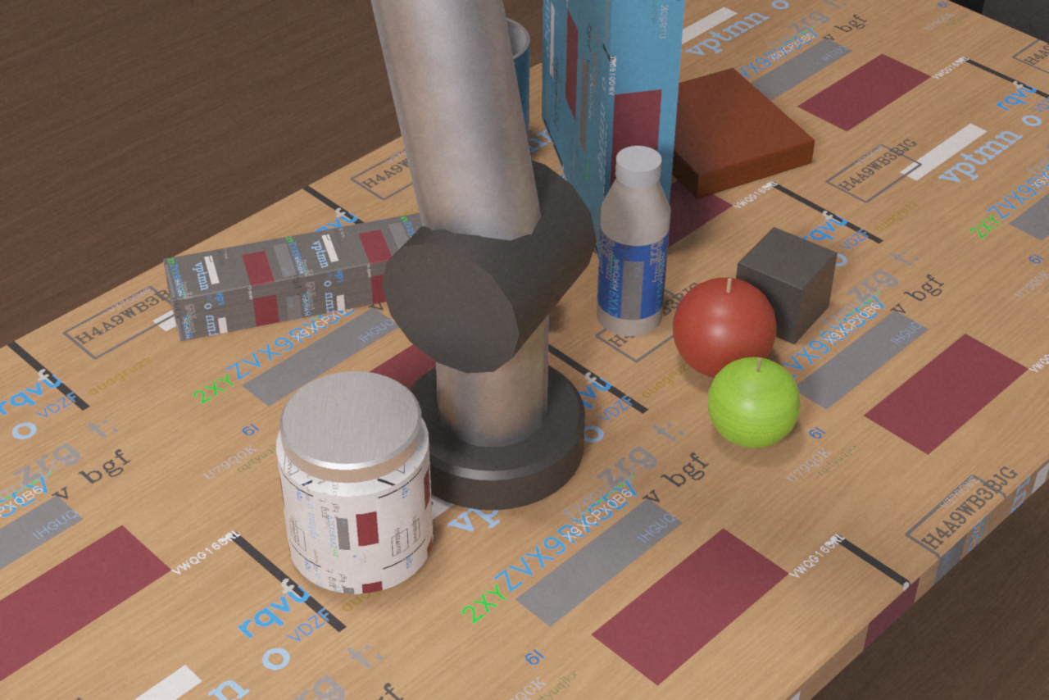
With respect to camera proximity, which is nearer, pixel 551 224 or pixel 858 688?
pixel 551 224

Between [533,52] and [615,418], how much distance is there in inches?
79.45

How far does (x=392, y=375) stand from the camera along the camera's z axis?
1.160 metres

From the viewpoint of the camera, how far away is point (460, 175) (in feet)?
3.049

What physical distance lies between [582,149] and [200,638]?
0.481 meters

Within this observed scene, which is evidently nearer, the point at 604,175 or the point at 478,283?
the point at 478,283

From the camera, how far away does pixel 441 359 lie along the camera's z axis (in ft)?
3.285

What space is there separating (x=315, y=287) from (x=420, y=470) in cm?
26.0

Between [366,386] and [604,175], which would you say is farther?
[604,175]

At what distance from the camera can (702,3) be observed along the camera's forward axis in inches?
60.69

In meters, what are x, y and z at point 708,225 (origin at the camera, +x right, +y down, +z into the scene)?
(0.141, -0.095, 1.289)

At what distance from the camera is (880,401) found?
3.748 feet

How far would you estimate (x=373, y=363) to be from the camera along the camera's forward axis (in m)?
1.168

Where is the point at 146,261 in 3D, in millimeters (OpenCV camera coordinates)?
(-582, -136, 2593)

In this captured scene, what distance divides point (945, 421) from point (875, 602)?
0.566 ft

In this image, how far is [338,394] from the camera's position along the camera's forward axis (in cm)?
98.3

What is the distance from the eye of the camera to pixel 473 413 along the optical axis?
1041 mm
